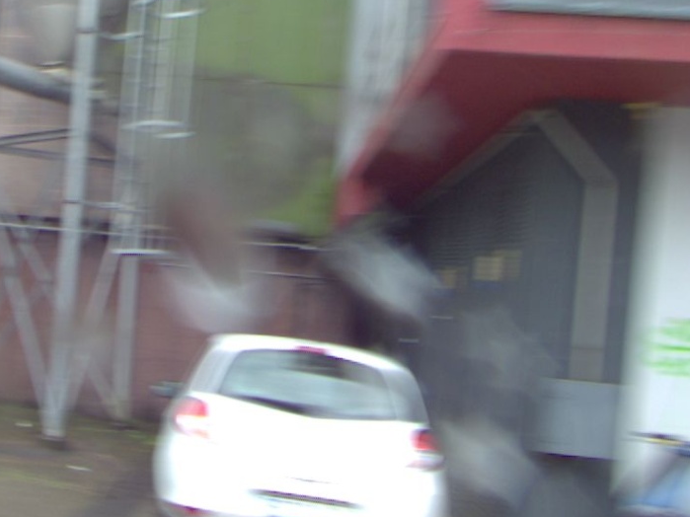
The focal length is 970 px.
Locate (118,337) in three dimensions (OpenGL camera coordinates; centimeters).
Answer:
(-337, -113, -1428)

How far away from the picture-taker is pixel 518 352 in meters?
7.79

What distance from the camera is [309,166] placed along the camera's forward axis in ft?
49.2

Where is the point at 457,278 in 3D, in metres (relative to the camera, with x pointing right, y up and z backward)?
(1.06, -0.21, -10.22)

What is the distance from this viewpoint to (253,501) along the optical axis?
568 centimetres

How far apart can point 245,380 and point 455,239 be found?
484 cm

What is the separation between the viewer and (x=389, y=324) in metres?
14.7

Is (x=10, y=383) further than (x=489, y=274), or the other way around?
(x=10, y=383)

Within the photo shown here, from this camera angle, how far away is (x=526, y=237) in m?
7.87

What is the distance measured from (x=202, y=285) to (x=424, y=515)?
9048 millimetres

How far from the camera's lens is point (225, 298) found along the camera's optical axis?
1447 cm

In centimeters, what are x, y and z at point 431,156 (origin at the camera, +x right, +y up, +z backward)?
(74, 89, -946)

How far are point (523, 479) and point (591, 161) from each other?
221 centimetres

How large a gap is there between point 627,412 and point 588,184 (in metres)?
1.54

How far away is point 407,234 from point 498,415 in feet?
19.7

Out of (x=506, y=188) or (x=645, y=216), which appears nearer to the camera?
(x=645, y=216)

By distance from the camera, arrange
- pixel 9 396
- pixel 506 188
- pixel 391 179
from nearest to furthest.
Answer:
1. pixel 506 188
2. pixel 391 179
3. pixel 9 396

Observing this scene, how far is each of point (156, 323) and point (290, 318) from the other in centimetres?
199

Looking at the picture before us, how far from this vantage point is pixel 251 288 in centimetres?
1454

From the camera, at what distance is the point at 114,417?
1327cm

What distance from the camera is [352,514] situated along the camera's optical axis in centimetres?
573

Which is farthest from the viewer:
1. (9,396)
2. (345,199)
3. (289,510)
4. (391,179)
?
(9,396)

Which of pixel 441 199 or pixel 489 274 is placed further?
pixel 441 199
